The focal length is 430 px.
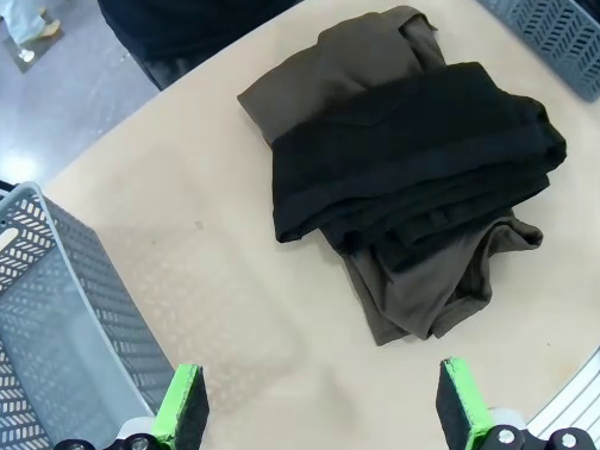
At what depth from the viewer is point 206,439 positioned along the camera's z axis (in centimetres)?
42.3

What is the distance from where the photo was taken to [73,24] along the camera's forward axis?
175.3 centimetres

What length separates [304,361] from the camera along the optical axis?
437 mm

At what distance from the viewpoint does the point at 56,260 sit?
484mm

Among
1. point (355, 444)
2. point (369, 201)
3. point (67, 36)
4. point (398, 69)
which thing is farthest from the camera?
point (67, 36)

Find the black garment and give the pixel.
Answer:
[408, 152]

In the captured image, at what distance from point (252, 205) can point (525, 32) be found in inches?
17.41

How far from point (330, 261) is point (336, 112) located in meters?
0.158

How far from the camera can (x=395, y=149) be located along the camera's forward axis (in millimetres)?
380

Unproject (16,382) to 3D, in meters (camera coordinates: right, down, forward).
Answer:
(-0.365, 0.199, 0.439)

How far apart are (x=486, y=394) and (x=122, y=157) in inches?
20.49

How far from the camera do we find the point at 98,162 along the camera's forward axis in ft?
1.710

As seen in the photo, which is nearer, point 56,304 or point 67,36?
point 56,304

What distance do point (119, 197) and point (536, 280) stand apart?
50.8 cm

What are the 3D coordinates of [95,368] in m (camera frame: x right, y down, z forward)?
(-0.240, 0.166, 0.446)

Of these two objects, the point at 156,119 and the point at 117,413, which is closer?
the point at 117,413

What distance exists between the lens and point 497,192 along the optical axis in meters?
0.354

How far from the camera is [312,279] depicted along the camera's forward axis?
0.459 meters
